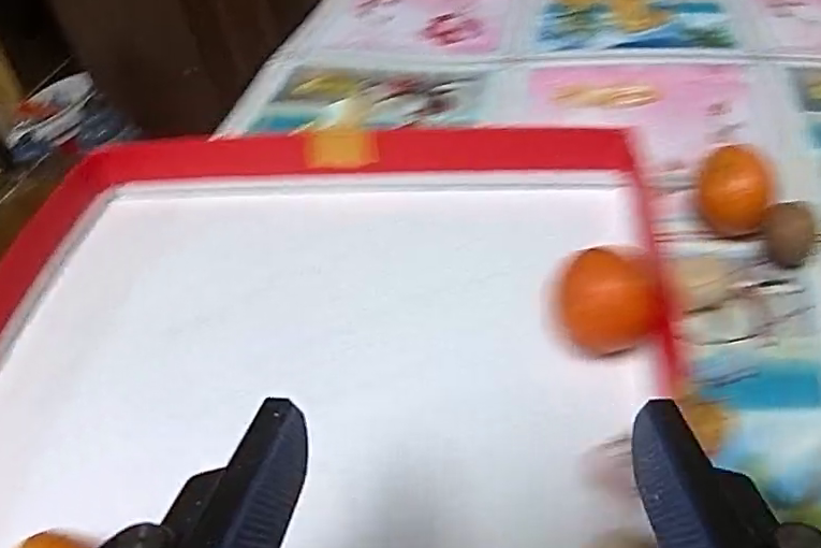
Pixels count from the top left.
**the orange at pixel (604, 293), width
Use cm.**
My estimate is 3.1 centimetres.

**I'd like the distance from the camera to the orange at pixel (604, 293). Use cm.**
About 19.4 centimetres.

